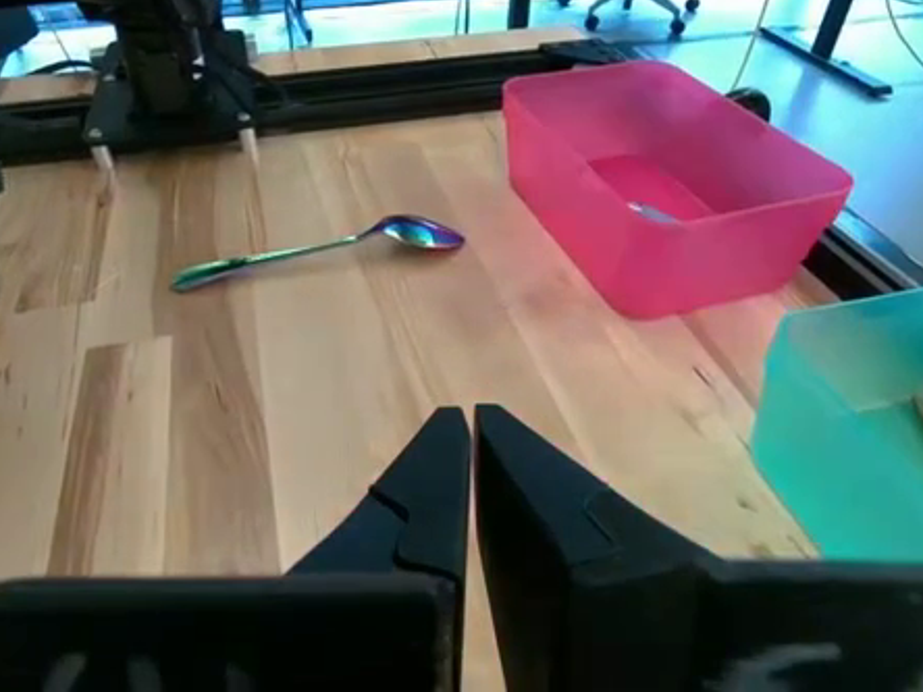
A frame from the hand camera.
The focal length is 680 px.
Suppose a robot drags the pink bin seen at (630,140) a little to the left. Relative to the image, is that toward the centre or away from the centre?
Toward the centre
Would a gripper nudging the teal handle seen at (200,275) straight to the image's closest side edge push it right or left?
Left
